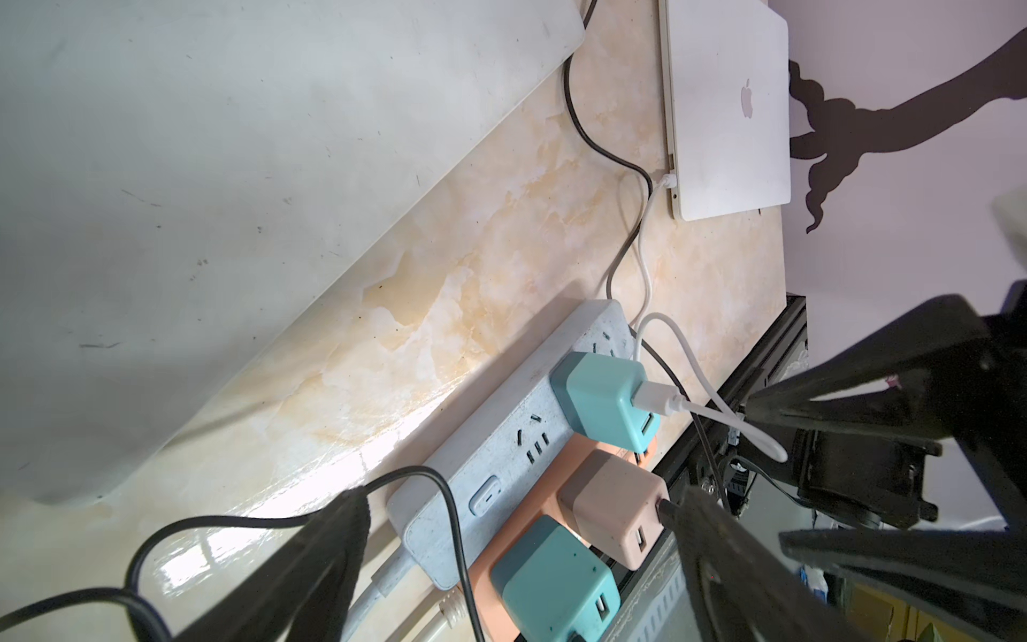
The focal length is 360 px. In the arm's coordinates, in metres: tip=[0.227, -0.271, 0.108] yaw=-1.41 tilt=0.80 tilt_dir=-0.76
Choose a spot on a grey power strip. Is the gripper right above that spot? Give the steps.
Grey power strip: pixel (493, 458)
Where the gripper would land: (388, 423)
Gap right in the image ≈ 0.042 m
Gap up in the image ≈ -0.019 m
Image right, in the arm's axes = (cos(yaw), sin(yaw)) = (cos(-1.41), sin(-1.41)) = (0.160, -0.987)
Image up, in the arm's axes = (-sin(yaw), cos(yaw)) = (0.987, 0.160)
Move = gap right · image right + gap up · image up = 0.042 · (0.160, -0.987) + (-0.019) · (0.987, 0.160) = (-0.012, -0.044) m
Target = tip + move = (0.227, -0.271) + (-0.012, -0.044) = (0.215, -0.315) m
Distance to move = √((-0.012)² + (-0.044)²) = 0.046 m
Lined up (within 0.02 m)? 0.046 ≥ 0.02, so no
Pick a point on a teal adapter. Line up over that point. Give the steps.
Teal adapter: pixel (597, 382)
Where the gripper would land: (388, 423)
Gap right in the image ≈ 0.084 m
Gap up in the image ≈ 0.015 m
Image right, in the arm's axes = (cos(yaw), sin(yaw)) = (cos(-1.41), sin(-1.41)) = (0.160, -0.987)
Image up, in the arm's axes = (-sin(yaw), cos(yaw)) = (0.987, 0.160)
Move = gap right · image right + gap up · image up = 0.084 · (0.160, -0.987) + 0.015 · (0.987, 0.160) = (0.028, -0.081) m
Target = tip + move = (0.227, -0.271) + (0.028, -0.081) = (0.255, -0.352) m
Distance to move = √(0.028² + (-0.081)²) = 0.086 m
Lined up before the move (within 0.02 m)? 0.086 ≥ 0.02, so no
